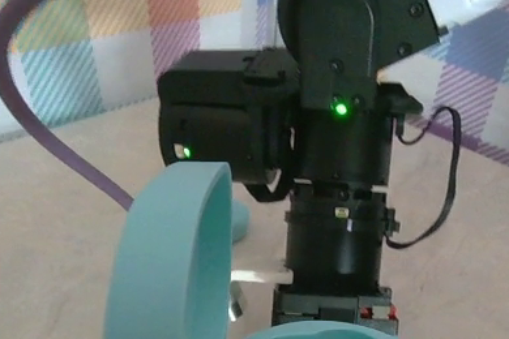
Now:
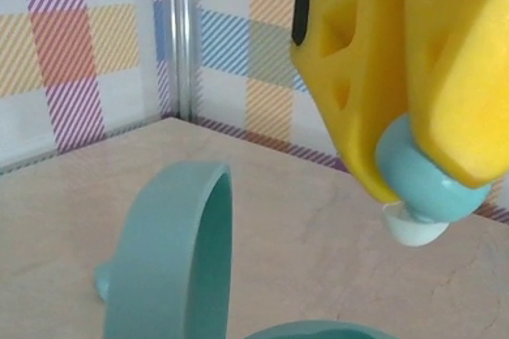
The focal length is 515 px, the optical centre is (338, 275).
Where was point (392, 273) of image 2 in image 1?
[479, 247]
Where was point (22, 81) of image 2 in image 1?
[131, 20]
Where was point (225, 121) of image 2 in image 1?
hidden
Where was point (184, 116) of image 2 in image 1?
hidden
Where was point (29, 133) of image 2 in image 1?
[132, 72]
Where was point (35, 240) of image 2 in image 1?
[135, 179]
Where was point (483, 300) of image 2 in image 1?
out of view
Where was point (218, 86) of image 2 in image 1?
hidden
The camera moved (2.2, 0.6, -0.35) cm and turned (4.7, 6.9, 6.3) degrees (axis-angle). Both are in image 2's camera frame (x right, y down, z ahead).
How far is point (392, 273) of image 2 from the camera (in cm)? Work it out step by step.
Match in image 1: (479, 247)
Lens distortion: small
Corrected for the turn = (479, 247) rotated by (-4.7, -6.9, -6.3) degrees = (413, 278)
Disparity in x = 413 - 392 = 21 px
Pixels from centre = 413 - 338 = 75 px
Depth = (focal length * move right - pixels from centre * move ahead) / disparity = (515 * 2.2 - 75 * (-0.35)) / 21 = (1133 - (-26.25)) / 21 = 1159.25 / 21 = 55.2 cm
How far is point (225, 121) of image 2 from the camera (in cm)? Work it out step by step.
Match in image 1: hidden, so can't triangulate
Depth ≈ 89.5 cm
